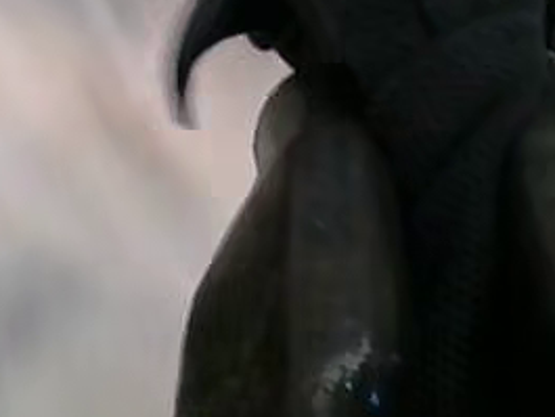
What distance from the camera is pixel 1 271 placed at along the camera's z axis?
2.603ft

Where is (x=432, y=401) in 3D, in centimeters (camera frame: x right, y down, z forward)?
(1.2, 1.4, 6.6)

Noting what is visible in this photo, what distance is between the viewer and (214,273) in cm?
7.0

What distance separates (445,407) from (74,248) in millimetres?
769

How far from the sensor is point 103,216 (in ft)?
2.696

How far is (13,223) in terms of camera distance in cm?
81.1

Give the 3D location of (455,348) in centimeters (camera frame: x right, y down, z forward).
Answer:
(1.4, 1.1, 6.7)

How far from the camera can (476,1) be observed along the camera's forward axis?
7.2 cm

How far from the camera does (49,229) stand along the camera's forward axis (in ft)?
2.665

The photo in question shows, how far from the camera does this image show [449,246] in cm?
6.7

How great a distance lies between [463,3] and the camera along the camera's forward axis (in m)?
0.072

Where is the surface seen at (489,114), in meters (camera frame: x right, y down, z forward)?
(0.017, -0.008, 0.068)

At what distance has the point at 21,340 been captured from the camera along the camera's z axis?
770 mm
